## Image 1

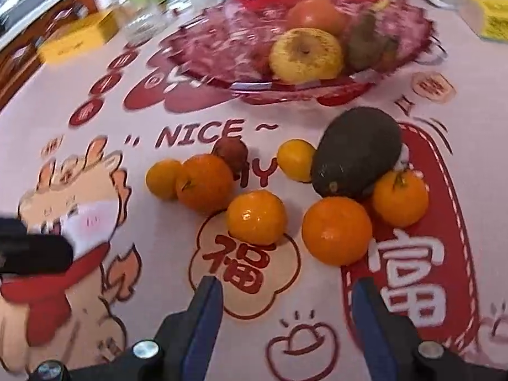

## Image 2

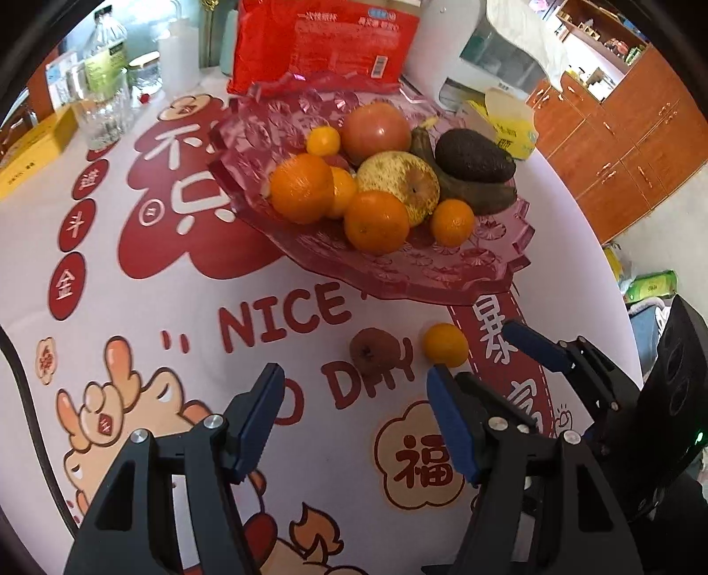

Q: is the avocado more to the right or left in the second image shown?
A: right
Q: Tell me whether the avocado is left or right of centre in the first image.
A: right
